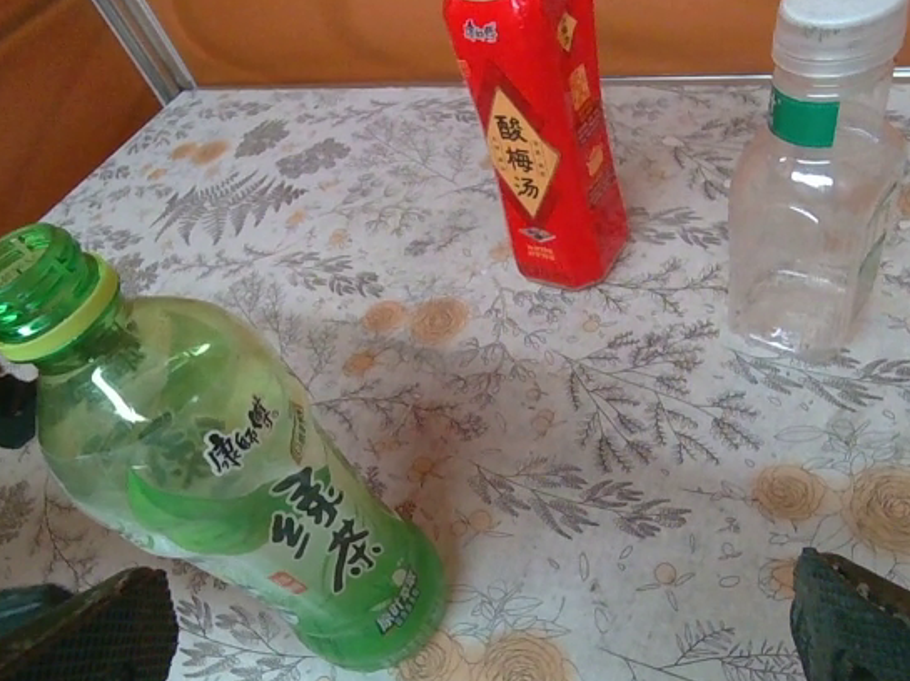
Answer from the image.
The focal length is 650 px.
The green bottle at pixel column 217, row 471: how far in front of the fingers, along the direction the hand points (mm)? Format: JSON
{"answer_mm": 70}
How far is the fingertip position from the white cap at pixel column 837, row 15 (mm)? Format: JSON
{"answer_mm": 223}
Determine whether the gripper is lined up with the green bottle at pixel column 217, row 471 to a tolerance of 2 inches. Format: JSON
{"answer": false}
